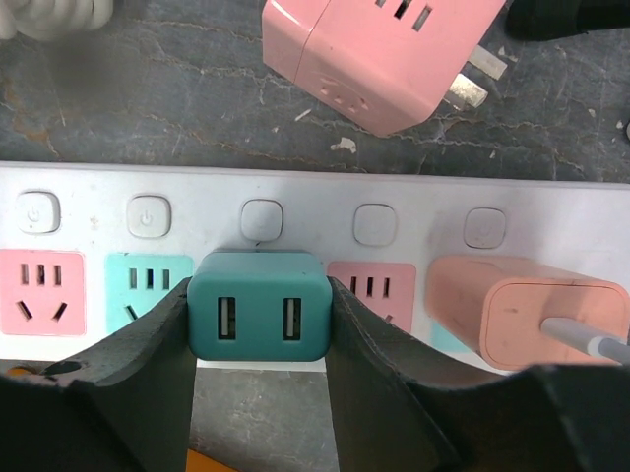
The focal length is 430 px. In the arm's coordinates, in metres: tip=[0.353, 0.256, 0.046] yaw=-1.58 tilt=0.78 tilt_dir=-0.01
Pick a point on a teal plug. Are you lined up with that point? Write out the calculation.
Teal plug: pixel (259, 320)
Where the gripper would land if lowered straight down: (262, 286)
Gap right in the image: about 0.000 m
Gap up in the image: about -0.002 m
Image right, in the arm's axes = (cos(yaw), sin(yaw)) = (cos(-1.58), sin(-1.58)) = (-0.009, -1.000)
Image up, in the arm's axes = (-sin(yaw), cos(yaw)) = (1.000, -0.009)
Move = gap right * image right + gap up * image up = 0.000 * (-0.009, -1.000) + (-0.002) * (1.000, -0.009) = (-0.002, 0.000) m
New position = tip + move = (0.353, 0.256) + (-0.002, 0.000) = (0.351, 0.256) m
Length of the move = sqrt((-0.002)^2 + 0.000^2) = 0.002 m
Lined up (within 0.02 m)? 0.002 < 0.02, so yes
